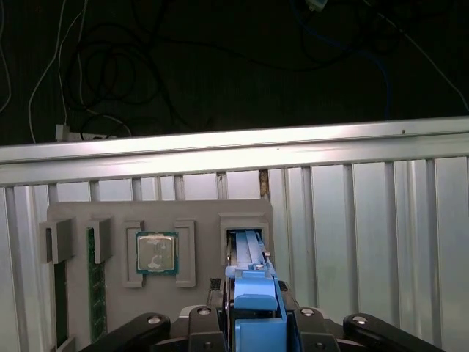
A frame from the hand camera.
Which way should the wrist camera pan, left or right, to bring the processor to the middle of the image?
(a) right
(b) left

(b)

Dragging a cursor across the photo from the left edge to the right edge, which would it pass first, the disk or the processor?
(a) the processor
(b) the disk

(a)

